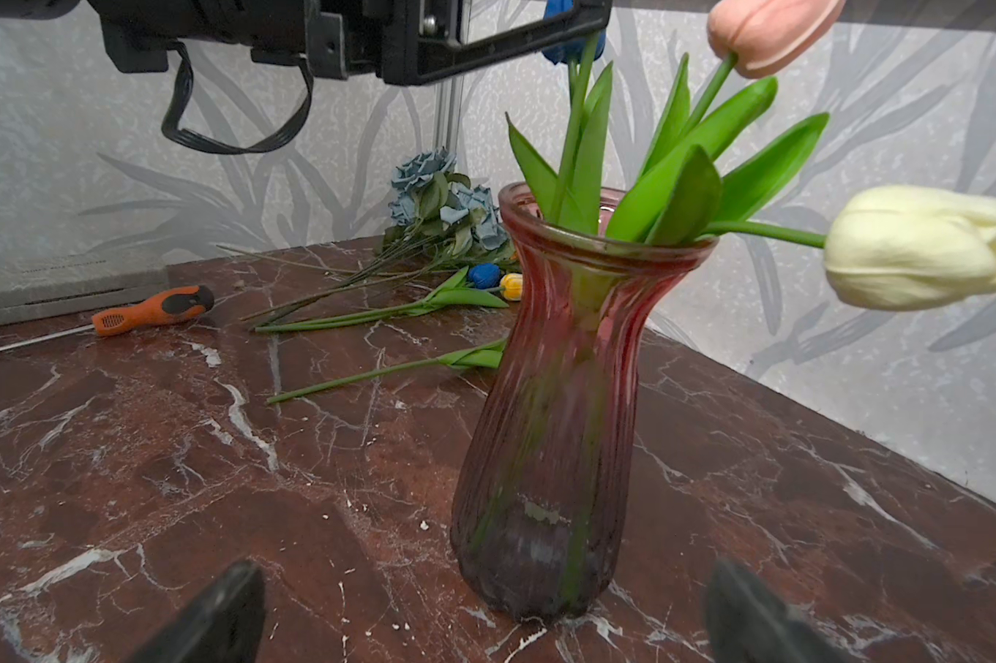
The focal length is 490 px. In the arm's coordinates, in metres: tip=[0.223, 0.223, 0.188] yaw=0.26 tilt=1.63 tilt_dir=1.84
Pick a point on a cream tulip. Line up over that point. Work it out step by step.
Cream tulip: at (919, 248)
Where the gripper would land: below the picture
Gap right in the picture ≈ 0.119 m
Gap up in the picture ≈ 0.065 m
Picture right, in the arm's axes = (cos(yaw), sin(yaw)) = (cos(0.26), sin(0.26)) = (0.966, 0.257)
Picture up, in the arm's axes = (-sin(yaw), cos(yaw)) = (-0.257, 0.966)
Move = gap right × picture right + gap up × picture up = 0.119 × (0.966, 0.257) + 0.065 × (-0.257, 0.966) = (0.098, 0.093) m
New position = tip + move = (0.223, 0.223) + (0.098, 0.093) = (0.321, 0.316) m
Length of the move = √(0.098² + 0.093²) = 0.135 m
Already lined up (within 0.02 m)? 0.135 ≥ 0.02, so no
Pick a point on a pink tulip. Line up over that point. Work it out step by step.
Pink tulip: at (776, 11)
Where the gripper would land: below the picture
Gap right in the picture ≈ 0.096 m
Gap up in the picture ≈ 0.137 m
Picture right, in the arm's axes = (cos(yaw), sin(yaw)) = (cos(0.26), sin(0.26)) = (0.966, 0.257)
Picture up, in the arm's axes = (-sin(yaw), cos(yaw)) = (-0.257, 0.966)
Move = gap right × picture right + gap up × picture up = 0.096 × (0.966, 0.257) + 0.137 × (-0.257, 0.966) = (0.058, 0.157) m
New position = tip + move = (0.223, 0.223) + (0.058, 0.157) = (0.281, 0.380) m
Length of the move = √(0.058² + 0.157²) = 0.167 m
Already lined up (within 0.02 m)? 0.167 ≥ 0.02, so no
